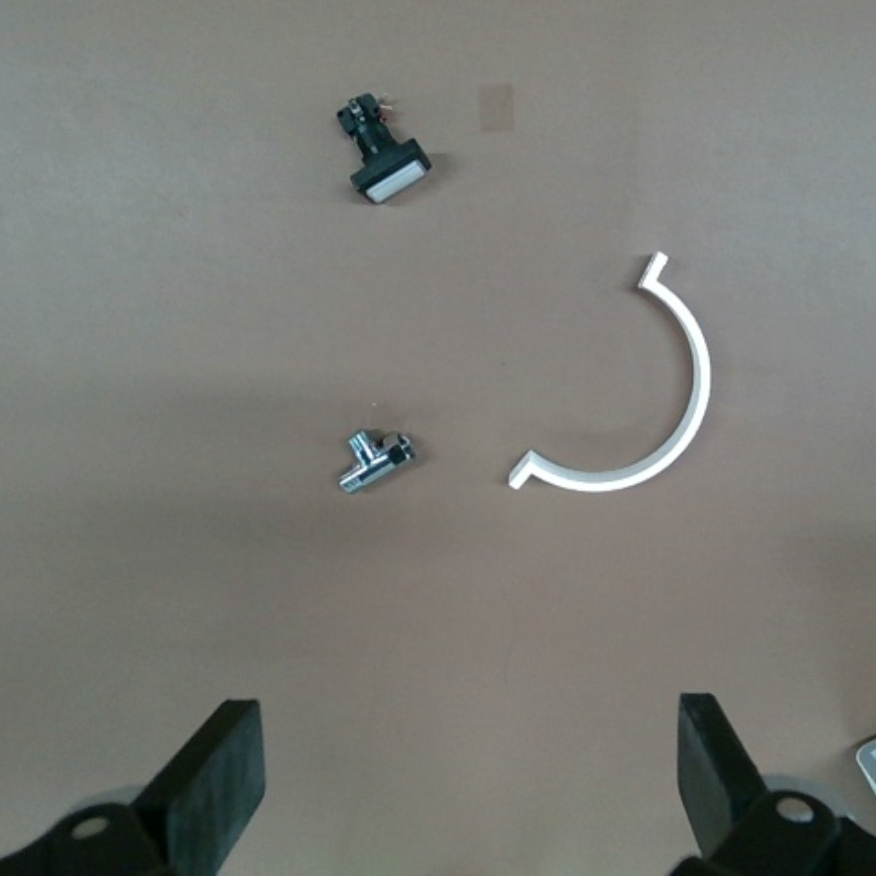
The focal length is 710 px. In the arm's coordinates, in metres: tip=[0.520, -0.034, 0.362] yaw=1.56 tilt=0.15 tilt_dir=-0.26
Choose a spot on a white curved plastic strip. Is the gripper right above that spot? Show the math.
White curved plastic strip: at (535, 466)
Spot straight below the gripper: (521, 415)
Gap right in the image ~ 0.009 m
Gap up in the image ~ -0.035 m
Image right, in the arm's axes = (cos(yaw), sin(yaw)) = (cos(1.56), sin(1.56)) = (0.011, 1.000)
Image up, in the arm's axes = (-sin(yaw), cos(yaw)) = (-1.000, 0.011)
Move = gap right * image right + gap up * image up = 0.009 * (0.011, 1.000) + (-0.035) * (-1.000, 0.011) = (0.035, 0.009) m
New position = tip + move = (0.520, -0.034) + (0.035, 0.009) = (0.555, -0.025) m
Length of the move = sqrt(0.035**2 + 0.009**2) = 0.036 m
Lined up (within 0.02 m)? 0.036 >= 0.02, so no
